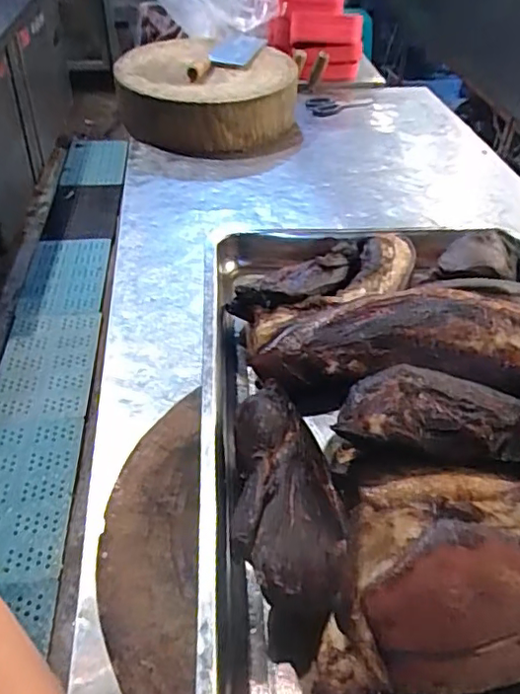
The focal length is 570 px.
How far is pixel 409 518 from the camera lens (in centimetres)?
32.5

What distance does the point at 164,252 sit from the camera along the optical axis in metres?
0.926

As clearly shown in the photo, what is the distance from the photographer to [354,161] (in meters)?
1.176

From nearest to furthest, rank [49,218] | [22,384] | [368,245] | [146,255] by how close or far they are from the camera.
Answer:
[368,245] < [146,255] < [22,384] < [49,218]

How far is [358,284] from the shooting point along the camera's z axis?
59.1cm

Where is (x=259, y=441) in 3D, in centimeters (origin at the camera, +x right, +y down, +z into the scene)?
(-0.1, 6.8, 41.0)

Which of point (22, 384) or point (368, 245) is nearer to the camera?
point (368, 245)

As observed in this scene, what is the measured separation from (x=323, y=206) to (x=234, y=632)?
836mm

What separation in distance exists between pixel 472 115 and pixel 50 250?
1842 mm

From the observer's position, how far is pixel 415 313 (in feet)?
1.529

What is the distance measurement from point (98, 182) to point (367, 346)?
2423 mm

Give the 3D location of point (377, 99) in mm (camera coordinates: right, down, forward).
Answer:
(285, -602, 1379)

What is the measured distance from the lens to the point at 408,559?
301mm

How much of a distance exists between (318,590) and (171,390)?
0.394m

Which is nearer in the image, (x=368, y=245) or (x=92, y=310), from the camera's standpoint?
(x=368, y=245)

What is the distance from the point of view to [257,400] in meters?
0.434

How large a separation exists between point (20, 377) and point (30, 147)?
919 millimetres

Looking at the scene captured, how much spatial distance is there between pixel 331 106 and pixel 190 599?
122.4 cm

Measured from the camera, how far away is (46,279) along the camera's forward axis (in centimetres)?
219.3

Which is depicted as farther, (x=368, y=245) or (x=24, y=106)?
(x=24, y=106)

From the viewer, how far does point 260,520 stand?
1.175 feet

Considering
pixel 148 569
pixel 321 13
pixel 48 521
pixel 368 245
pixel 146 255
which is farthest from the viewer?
pixel 48 521

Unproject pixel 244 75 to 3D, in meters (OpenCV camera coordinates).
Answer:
(-0.033, -0.572, 1.201)
